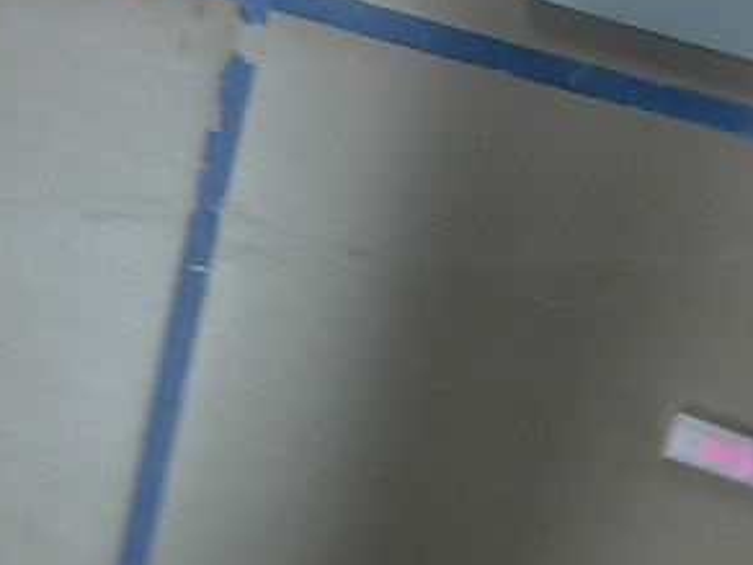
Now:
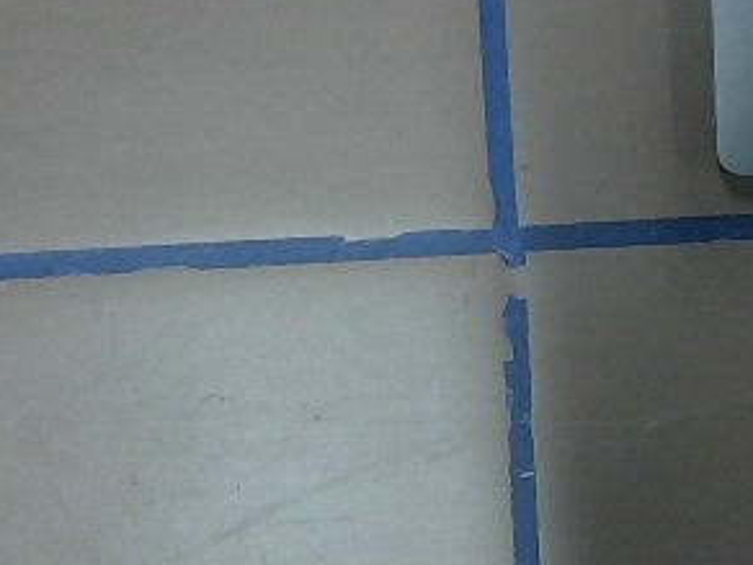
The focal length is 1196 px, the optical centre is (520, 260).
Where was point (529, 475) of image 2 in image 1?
[202, 271]
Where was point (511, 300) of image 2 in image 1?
[237, 61]
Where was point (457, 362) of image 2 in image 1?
[154, 113]
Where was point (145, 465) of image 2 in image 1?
out of view
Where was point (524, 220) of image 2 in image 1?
out of view
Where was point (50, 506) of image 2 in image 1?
out of view
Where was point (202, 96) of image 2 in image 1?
out of view
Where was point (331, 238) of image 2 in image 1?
out of view
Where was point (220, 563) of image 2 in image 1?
out of view
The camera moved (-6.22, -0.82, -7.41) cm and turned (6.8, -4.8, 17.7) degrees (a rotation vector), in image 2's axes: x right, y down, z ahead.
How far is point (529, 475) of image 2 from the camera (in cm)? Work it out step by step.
Same point in image 1: (202, 271)
Lens distortion: small
With the camera's turn undone = (202, 271) rotated by (-6.8, 4.8, -17.7) degrees = (342, 491)
Parallax in x = 342 - 529 = -187 px
Pixels from centre = 342 - 520 = -178 px
Depth = (focal length × move right - pixels from centre × move ahead) / parallax = (1196 × (-6.22) - (-178) × (-7.41)) / (-187) = (-7439.12 - 1318.98) / (-187) = -8758.1 / (-187) = 46.8 cm
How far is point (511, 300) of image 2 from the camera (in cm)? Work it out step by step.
Same point in image 1: (237, 61)
Lens distortion: small
With the camera's turn undone = (237, 61) rotated by (-6.8, 4.8, -17.7) degrees = (317, 282)
Parallax in x = 317 - 511 = -194 px
Pixels from centre = 317 - 520 = -203 px
Depth = (focal length × move right - pixels from centre × move ahead) / parallax = (1196 × (-6.22) - (-203) × (-7.41)) / (-194) = (-7439.12 - 1504.23) / (-194) = -8943.35 / (-194) = 46.1 cm
